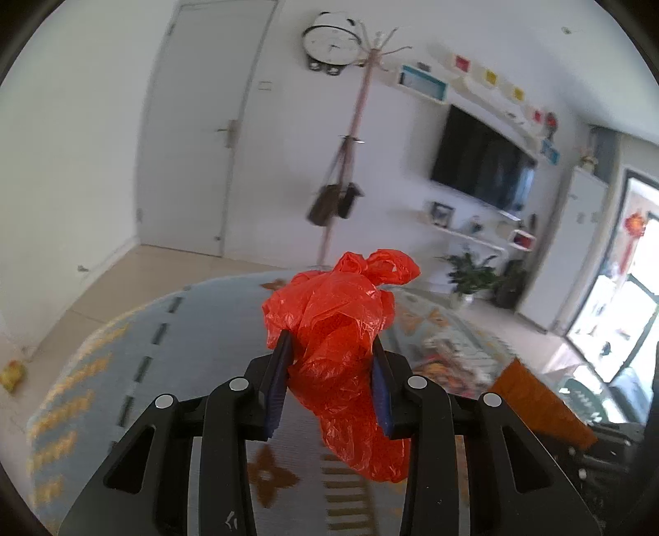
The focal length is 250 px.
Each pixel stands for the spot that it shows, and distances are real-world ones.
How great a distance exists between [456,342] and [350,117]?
153.3cm

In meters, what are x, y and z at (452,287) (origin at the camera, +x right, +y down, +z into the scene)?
(1.086, 0.138, 2.079)

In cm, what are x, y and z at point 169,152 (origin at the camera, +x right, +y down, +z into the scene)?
(-111.5, -83.1, 135.1)

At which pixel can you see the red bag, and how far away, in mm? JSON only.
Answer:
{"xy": [341, 330], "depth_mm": 105}

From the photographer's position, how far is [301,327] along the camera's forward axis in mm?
110

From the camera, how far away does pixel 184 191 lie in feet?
4.941

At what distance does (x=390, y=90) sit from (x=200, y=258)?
1.778 m

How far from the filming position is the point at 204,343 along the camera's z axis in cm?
20.2

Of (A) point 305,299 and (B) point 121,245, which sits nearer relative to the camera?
(A) point 305,299

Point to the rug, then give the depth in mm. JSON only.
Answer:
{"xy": [123, 371], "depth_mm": 143}

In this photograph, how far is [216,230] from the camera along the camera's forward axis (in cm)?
167.4

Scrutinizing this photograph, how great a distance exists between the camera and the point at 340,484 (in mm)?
128

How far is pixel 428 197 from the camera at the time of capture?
169.4 cm

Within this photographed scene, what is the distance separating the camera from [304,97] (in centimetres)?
130.8

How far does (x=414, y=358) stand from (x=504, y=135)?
2.144 meters

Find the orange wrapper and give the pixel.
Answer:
(535, 408)

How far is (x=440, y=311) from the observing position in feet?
1.195

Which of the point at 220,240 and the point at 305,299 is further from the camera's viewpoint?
the point at 220,240

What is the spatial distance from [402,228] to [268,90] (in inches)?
52.85

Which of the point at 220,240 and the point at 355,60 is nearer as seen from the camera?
the point at 355,60
